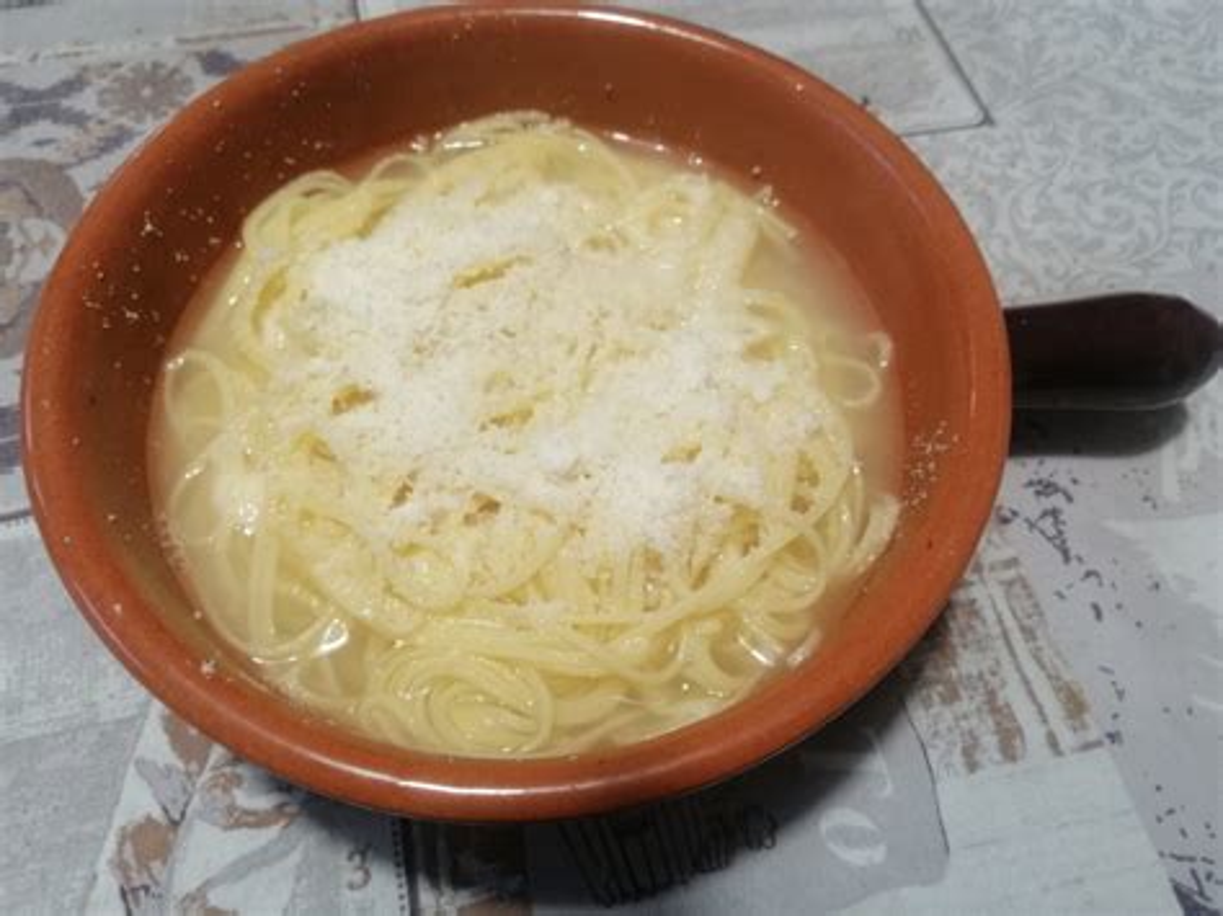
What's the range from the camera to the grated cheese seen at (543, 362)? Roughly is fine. 34 centimeters, roughly.
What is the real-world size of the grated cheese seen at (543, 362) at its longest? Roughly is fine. It comes to about 11 centimeters.
